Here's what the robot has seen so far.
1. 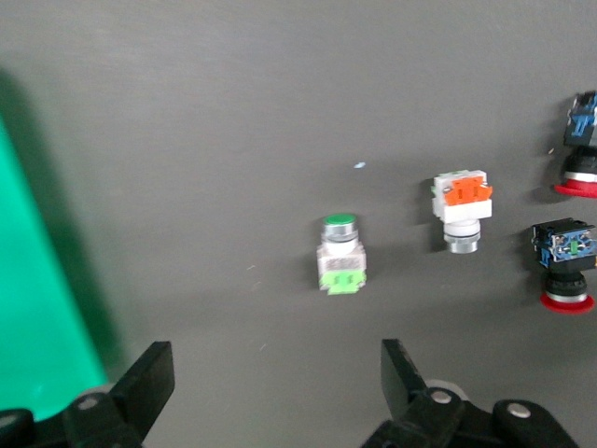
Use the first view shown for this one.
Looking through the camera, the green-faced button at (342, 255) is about 30 cm away.
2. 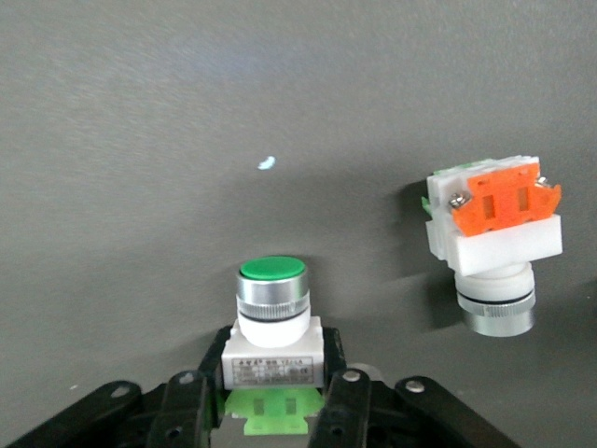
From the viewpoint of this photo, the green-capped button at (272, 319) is 13 cm away.
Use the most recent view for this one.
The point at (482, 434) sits 9 cm from the camera.
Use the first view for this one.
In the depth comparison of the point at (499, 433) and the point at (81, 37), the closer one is the point at (499, 433).
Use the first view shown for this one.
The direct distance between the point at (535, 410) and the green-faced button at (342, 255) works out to 21 cm.
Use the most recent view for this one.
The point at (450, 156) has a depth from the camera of 14 cm.
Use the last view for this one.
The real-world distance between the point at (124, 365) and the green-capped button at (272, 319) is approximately 8 cm.
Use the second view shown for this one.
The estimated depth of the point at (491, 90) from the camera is 14 cm.
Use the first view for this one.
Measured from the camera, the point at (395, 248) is 32 cm away.
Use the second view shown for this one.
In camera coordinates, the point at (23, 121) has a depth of 13 cm.
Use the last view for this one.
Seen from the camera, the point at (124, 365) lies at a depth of 16 cm.
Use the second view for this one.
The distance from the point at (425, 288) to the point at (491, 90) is 8 cm.
